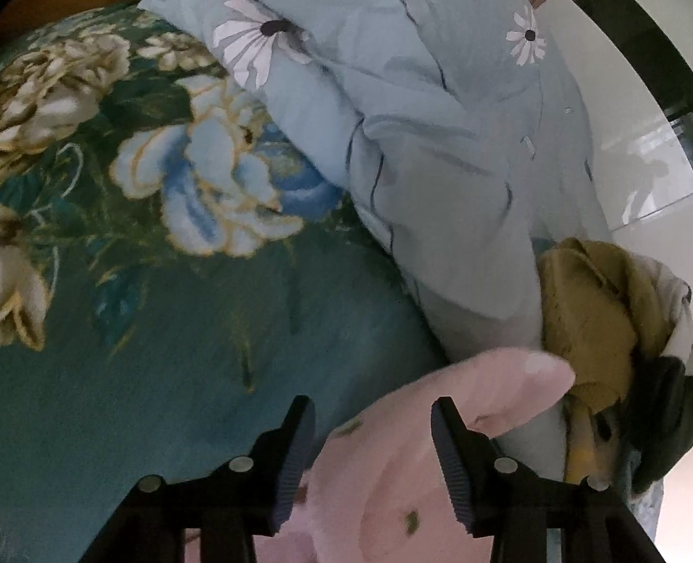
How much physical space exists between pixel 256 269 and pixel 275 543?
0.173m

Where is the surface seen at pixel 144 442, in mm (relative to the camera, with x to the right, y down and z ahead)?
(-111, 82, 131)

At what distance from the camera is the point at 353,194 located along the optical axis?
0.240 m

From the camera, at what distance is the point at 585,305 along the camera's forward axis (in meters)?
0.259

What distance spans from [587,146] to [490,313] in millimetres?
999

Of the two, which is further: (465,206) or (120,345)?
(465,206)

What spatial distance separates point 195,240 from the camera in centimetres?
19.0

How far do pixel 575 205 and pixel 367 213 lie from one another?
67.5 cm

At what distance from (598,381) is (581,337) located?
0.168 feet

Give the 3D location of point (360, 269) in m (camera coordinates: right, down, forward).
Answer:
(0.010, -0.009, 0.245)

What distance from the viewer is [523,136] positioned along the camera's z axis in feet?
1.626

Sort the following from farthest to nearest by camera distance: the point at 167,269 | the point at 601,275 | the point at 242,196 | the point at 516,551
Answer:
1. the point at 601,275
2. the point at 242,196
3. the point at 167,269
4. the point at 516,551

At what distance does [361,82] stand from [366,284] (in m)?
0.162

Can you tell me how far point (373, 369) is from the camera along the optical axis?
8.57 inches

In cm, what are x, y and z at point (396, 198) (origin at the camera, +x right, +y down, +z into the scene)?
(3.4, -6.0, 22.2)

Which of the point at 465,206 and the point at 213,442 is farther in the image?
the point at 465,206

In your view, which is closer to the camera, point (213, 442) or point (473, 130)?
point (213, 442)

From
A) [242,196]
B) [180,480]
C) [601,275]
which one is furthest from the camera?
[601,275]

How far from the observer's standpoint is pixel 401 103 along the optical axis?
0.700 ft

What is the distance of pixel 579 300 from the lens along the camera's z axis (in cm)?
25.8

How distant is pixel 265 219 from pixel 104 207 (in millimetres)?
117

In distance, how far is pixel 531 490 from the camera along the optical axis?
2.32 inches

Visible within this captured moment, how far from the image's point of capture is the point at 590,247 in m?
0.281
